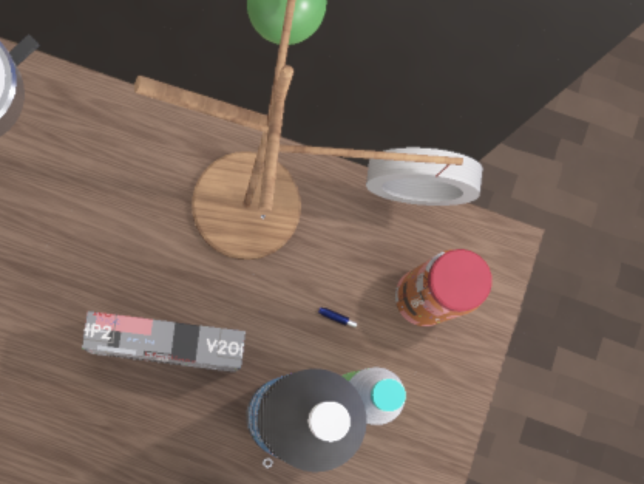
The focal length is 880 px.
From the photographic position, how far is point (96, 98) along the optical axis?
1.011 m

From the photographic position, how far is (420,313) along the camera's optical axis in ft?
3.116

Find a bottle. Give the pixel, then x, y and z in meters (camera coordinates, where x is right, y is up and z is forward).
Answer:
(308, 419), at (-0.011, -0.139, 0.689)

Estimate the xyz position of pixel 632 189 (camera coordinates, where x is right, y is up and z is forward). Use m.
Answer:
(0.637, 0.105, 1.932)

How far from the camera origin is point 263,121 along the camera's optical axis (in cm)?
71.8

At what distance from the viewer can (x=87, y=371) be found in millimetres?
953

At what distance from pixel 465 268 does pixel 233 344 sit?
24.0 centimetres

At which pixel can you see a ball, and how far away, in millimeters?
(275,2), 718 millimeters

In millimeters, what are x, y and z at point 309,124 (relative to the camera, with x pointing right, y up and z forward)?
(-24, 214, 1652)

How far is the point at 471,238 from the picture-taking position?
1047 millimetres

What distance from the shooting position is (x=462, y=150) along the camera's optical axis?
61.01 inches

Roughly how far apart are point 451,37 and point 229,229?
41.8 cm

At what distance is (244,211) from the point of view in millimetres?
999

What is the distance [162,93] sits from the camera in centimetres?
67.5
